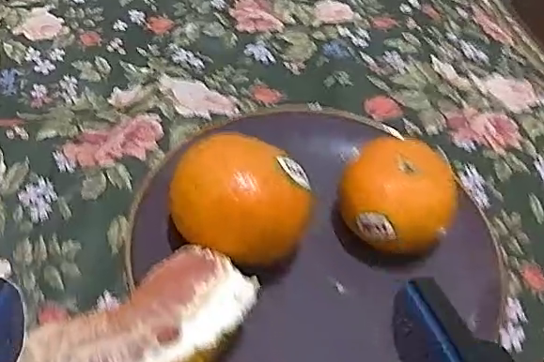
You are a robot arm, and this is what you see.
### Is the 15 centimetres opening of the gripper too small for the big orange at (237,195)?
no

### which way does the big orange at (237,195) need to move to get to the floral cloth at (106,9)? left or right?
left

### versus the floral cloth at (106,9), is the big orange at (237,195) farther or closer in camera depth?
closer

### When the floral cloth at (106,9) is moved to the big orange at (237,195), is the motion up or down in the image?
down

